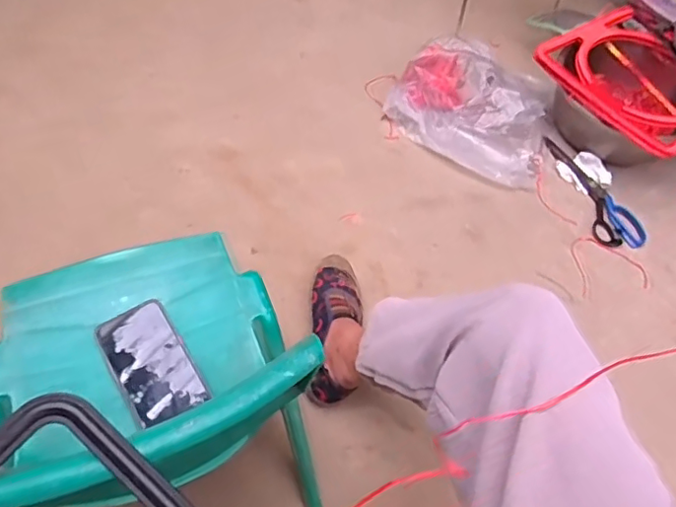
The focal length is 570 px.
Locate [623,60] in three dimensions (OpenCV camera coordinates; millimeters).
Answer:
(617, -417, 1224)

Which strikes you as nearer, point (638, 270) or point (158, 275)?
point (158, 275)

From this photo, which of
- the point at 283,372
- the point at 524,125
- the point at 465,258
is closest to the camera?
the point at 283,372

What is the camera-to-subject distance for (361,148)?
1.212 meters

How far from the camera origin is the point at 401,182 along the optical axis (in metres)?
1.125

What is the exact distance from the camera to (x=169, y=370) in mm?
597

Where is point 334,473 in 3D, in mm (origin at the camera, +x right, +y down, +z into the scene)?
(-5, 319, 821)

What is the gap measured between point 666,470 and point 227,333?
0.724 meters

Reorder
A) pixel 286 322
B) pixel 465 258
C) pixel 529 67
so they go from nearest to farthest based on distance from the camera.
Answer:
pixel 286 322
pixel 465 258
pixel 529 67

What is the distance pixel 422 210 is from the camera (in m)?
1.088

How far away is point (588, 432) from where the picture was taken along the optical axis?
42.8cm

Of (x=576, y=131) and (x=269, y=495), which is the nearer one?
(x=269, y=495)

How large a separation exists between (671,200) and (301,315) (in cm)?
79.0

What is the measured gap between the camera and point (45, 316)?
0.624m

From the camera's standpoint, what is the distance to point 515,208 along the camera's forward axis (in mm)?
1102

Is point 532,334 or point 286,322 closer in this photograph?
point 532,334

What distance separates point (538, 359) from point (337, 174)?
77.5 centimetres

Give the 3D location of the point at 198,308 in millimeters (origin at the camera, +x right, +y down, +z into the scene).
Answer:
(-160, 63, 651)

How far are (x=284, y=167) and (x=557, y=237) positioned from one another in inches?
22.29

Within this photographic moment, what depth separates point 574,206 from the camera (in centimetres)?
114.1

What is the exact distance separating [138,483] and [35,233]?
876mm

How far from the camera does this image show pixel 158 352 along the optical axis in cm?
60.2

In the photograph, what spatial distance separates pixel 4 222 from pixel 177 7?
29.85 inches
